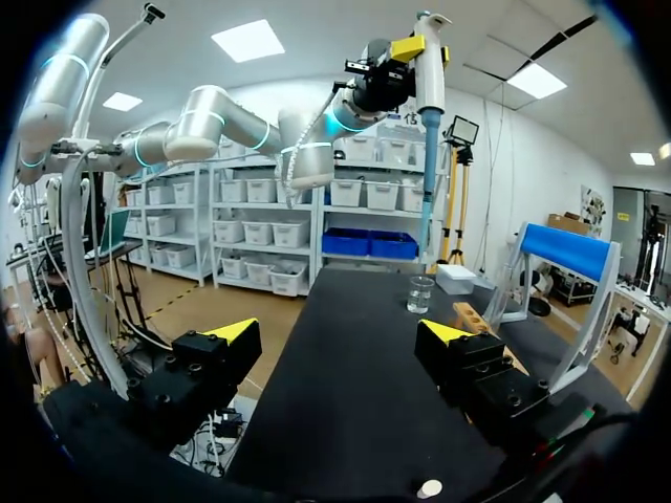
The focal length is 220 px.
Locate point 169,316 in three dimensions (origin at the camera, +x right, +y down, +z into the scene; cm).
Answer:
(-155.5, 65.6, 149.2)

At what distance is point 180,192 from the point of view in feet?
6.731

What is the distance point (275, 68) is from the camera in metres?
1.958

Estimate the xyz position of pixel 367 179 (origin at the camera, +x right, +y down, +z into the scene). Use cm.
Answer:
(29.2, -69.5, 227.6)

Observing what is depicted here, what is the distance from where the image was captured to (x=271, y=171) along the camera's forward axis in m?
2.368

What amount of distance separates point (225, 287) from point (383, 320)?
2303mm

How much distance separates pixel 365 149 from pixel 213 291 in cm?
214.8

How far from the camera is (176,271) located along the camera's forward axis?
2263 millimetres

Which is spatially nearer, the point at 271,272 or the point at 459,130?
the point at 459,130

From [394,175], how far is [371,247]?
82.7 cm

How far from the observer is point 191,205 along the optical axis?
6.730 feet

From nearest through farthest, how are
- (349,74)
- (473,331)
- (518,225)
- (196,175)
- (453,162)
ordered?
(473,331), (453,162), (196,175), (349,74), (518,225)

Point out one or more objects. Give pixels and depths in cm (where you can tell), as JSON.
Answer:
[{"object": "rack", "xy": [474, 315], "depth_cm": 34.5}, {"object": "beaker", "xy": [419, 294]}, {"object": "stopper", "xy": [429, 488]}]

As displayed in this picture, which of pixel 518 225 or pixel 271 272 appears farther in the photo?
pixel 518 225

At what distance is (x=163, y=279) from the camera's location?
7.288ft

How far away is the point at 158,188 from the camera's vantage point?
2.048 m

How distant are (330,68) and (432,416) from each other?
295.5 centimetres

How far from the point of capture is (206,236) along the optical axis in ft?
7.705
